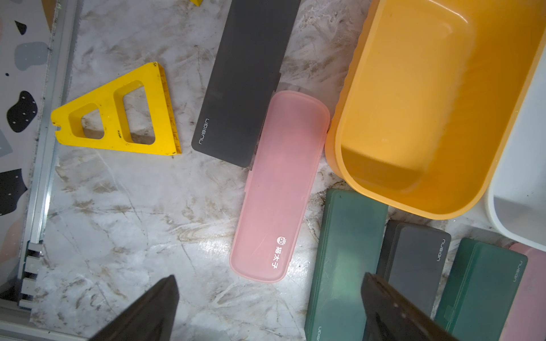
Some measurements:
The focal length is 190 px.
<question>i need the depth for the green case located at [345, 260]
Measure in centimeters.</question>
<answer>Maybe 23.3 cm.</answer>
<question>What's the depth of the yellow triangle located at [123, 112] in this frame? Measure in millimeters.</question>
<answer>Close to 221 mm.</answer>
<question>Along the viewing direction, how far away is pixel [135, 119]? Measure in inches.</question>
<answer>Around 8.9 in.</answer>
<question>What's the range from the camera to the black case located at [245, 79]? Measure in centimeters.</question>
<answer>Depth: 20.7 cm.</answer>
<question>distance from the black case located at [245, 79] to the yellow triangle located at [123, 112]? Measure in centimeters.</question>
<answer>14.6 cm or so.</answer>
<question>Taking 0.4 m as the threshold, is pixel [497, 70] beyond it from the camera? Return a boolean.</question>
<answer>false</answer>
